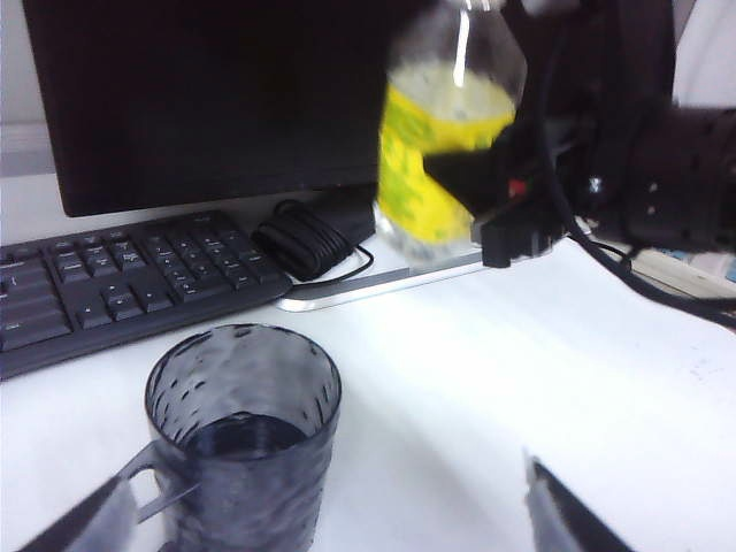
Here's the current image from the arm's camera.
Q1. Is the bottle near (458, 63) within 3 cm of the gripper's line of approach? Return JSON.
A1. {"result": false}

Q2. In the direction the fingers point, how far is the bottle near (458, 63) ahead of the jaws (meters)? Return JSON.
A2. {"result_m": 0.205}

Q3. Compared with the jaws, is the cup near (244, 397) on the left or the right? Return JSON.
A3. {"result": "left"}

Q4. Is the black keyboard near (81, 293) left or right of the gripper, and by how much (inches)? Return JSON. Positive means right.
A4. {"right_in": -7.5}

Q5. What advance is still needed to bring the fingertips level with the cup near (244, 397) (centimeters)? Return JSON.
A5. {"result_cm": 13.1}

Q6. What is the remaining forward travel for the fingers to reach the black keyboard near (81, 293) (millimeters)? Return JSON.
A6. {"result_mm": 234}

